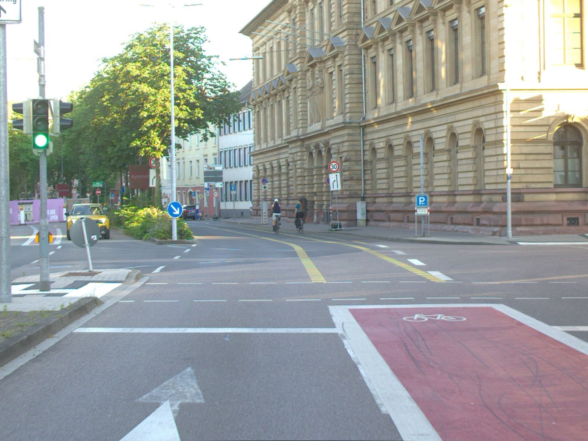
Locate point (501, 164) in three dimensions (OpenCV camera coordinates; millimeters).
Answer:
(8153, -2204, 49518)

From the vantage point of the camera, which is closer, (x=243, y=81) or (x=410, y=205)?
(x=243, y=81)

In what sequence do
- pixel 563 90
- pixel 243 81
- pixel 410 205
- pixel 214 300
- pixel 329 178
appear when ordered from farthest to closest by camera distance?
pixel 329 178
pixel 410 205
pixel 243 81
pixel 563 90
pixel 214 300

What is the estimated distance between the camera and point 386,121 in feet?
220

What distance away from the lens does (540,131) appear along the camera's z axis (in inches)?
1888

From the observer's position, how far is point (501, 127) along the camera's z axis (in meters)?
49.4

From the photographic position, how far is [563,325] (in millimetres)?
15228

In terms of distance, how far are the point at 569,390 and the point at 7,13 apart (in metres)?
9.66

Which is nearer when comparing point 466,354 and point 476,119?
point 466,354

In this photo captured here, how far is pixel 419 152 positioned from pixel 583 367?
166 ft

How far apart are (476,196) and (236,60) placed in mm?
14489

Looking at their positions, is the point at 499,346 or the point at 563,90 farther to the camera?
the point at 563,90

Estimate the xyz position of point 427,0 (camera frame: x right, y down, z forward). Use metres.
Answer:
(6.12, -10.01, 57.69)

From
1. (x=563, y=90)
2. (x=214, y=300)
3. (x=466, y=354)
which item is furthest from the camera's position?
(x=563, y=90)

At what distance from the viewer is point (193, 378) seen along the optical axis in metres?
10.7

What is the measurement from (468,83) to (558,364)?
42847 mm

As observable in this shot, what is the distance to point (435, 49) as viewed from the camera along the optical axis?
5838 cm

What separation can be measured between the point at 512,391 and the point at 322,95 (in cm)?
6966

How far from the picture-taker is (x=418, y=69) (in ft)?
202

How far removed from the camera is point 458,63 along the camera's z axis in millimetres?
54984

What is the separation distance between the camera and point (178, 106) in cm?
5585

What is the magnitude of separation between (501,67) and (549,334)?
3662 centimetres

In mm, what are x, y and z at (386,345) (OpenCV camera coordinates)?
(978, 1310, 13324)
